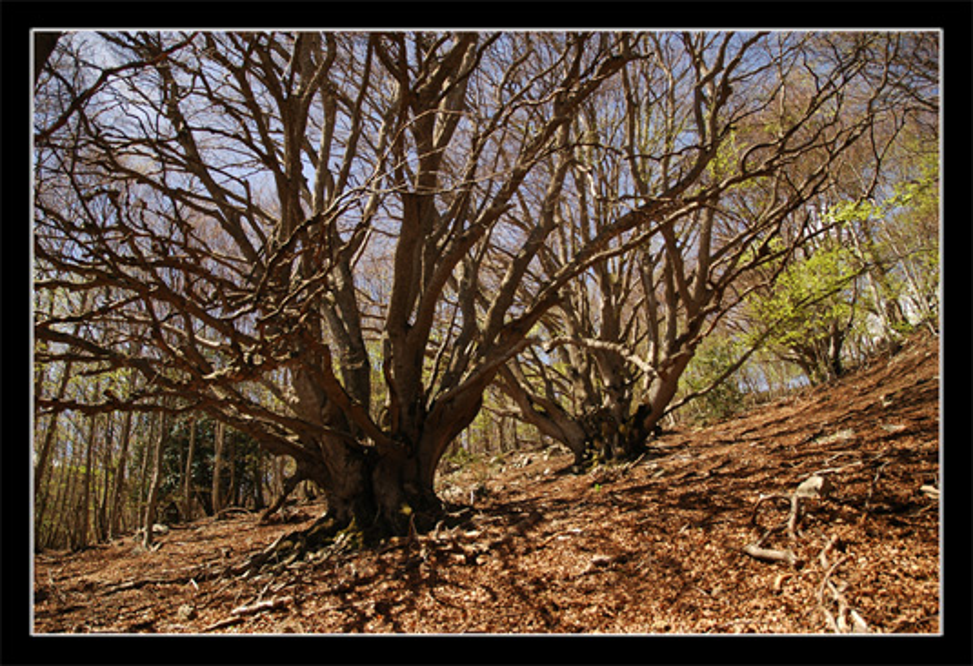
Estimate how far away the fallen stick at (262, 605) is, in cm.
277.7
